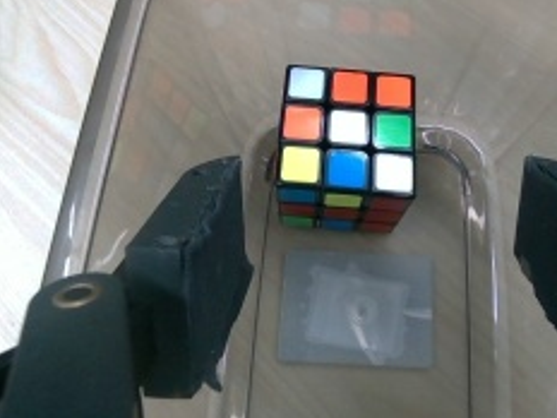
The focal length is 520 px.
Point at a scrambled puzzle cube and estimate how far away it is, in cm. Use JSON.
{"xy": [344, 164], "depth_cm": 20.6}
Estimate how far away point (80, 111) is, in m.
0.285
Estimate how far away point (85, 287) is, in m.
0.067
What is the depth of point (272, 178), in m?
0.266
